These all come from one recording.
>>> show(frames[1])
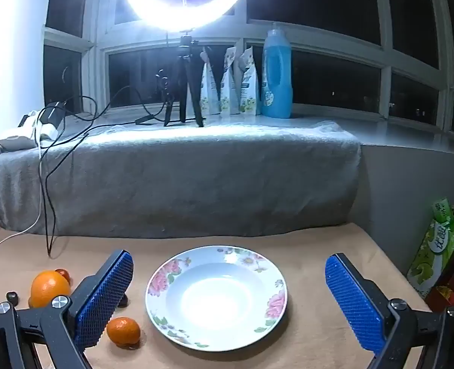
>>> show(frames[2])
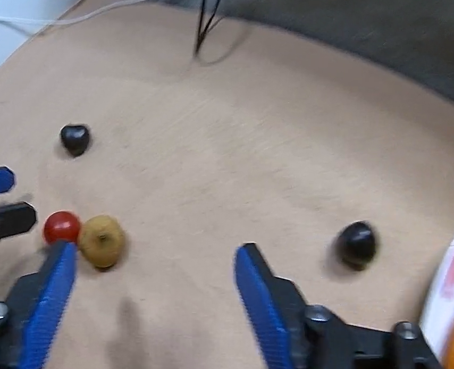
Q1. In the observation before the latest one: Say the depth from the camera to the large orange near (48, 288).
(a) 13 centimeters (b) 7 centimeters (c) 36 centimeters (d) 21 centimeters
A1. (d) 21 centimeters

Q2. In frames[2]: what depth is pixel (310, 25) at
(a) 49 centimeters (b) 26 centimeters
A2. (b) 26 centimeters

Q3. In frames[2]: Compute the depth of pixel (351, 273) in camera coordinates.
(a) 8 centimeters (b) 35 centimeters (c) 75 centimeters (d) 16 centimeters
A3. (d) 16 centimeters

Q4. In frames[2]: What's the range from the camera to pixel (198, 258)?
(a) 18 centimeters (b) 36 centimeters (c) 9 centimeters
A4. (a) 18 centimeters

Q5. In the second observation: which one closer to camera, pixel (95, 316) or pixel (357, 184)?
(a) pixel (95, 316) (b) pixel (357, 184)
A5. (a) pixel (95, 316)

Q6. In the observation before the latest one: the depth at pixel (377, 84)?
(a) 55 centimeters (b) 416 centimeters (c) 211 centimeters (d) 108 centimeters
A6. (d) 108 centimeters

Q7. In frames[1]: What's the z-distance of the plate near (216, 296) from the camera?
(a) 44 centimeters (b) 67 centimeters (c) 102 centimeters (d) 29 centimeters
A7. (d) 29 centimeters

